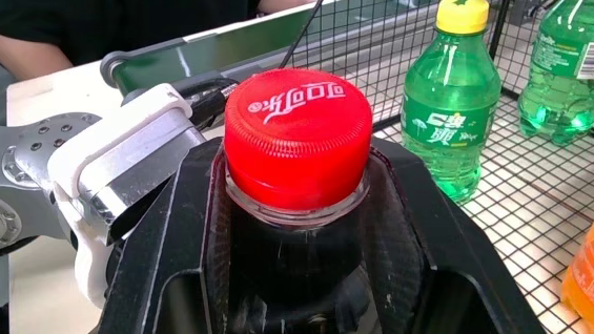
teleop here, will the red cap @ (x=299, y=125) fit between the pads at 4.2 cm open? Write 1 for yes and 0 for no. 1
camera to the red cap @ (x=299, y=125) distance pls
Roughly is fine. 3 in
